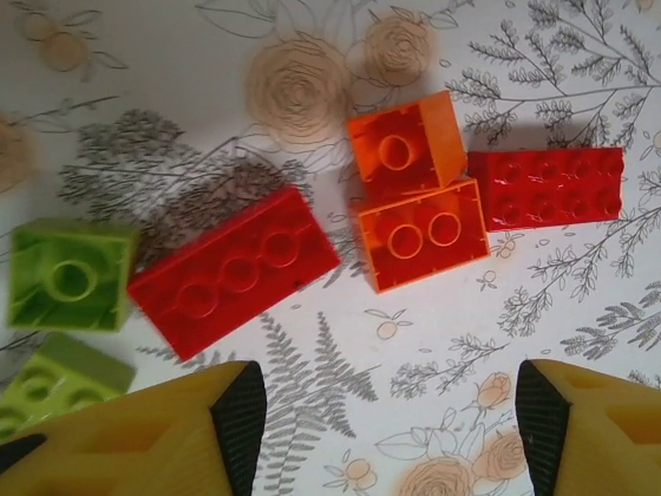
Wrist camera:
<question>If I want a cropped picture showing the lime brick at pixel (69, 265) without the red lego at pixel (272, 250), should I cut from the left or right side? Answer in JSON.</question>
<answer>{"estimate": "right"}</answer>
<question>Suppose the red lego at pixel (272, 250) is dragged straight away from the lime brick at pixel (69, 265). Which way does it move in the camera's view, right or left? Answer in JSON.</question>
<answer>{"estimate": "right"}</answer>
